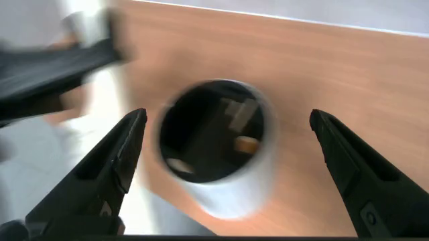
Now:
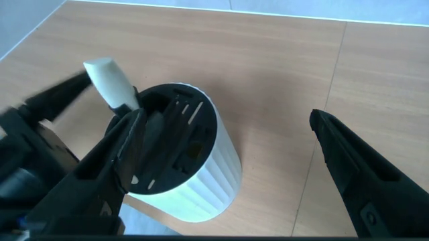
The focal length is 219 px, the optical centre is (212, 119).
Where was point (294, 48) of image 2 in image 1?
[332, 56]
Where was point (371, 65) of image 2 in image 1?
[414, 78]
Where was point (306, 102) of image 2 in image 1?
[344, 111]
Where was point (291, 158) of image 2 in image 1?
[324, 166]
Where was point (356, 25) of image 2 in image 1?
[400, 37]
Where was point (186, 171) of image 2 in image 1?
[234, 163]
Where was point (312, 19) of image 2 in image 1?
[352, 29]
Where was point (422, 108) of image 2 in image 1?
out of view
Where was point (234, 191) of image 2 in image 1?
[265, 192]
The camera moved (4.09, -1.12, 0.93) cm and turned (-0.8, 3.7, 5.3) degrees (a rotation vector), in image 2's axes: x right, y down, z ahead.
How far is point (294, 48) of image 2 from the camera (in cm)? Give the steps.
In image 1: (332, 56)
Lens distortion: small
Corrected for the turn = (332, 56) rotated by (0.8, -3.7, -5.3) degrees = (309, 45)
Shift in x = 309 − 294 = 15 px
Pixels from centre = 309 − 212 = 97 px
Depth = (focal length × move right − pixels from centre × move ahead) ÷ shift = (219 × 4.09 − 97 × 0.93) ÷ 15 = (895.71 − 90.21) ÷ 15 = 805.5 ÷ 15 = 53.7 cm
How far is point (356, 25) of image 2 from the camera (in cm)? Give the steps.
In image 1: (400, 37)
Lens distortion: small
Corrected for the turn = (400, 37) rotated by (0.8, -3.7, -5.3) degrees = (370, 22)
Shift in x = 370 − 356 = 14 px
Pixels from centre = 370 − 212 = 158 px
Depth = (focal length × move right − pixels from centre × move ahead) ÷ shift = (219 × 4.09 − 158 × 0.93) ÷ 14 = (895.71 − 146.94) ÷ 14 = 748.77 ÷ 14 = 53.5 cm
